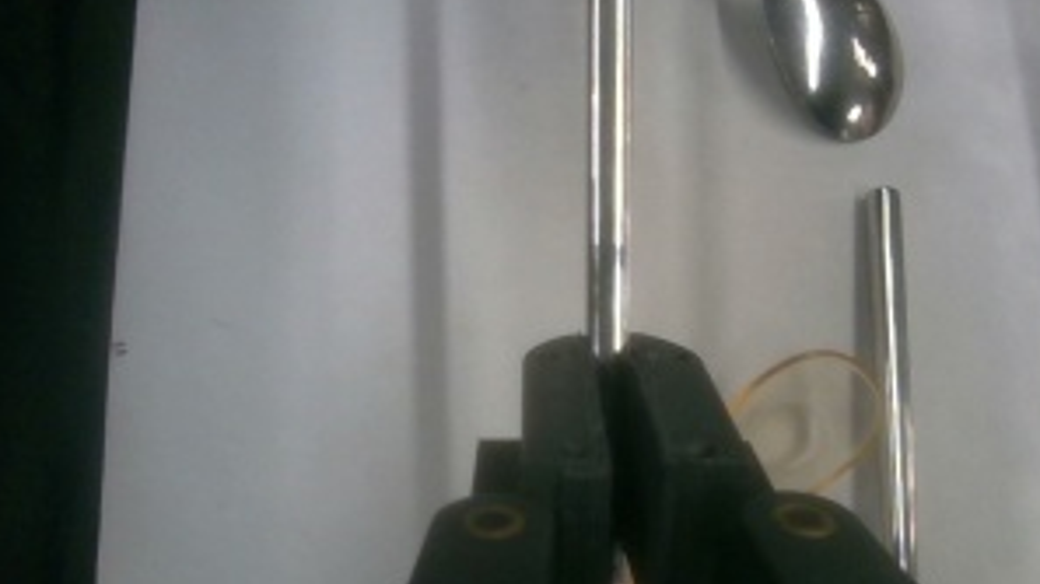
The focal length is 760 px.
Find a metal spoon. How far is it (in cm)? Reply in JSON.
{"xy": [835, 50], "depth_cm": 18.8}
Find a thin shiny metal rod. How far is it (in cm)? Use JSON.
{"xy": [887, 243], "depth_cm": 18.6}
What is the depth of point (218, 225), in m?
0.164
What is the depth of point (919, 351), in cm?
18.2
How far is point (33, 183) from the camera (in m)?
0.213
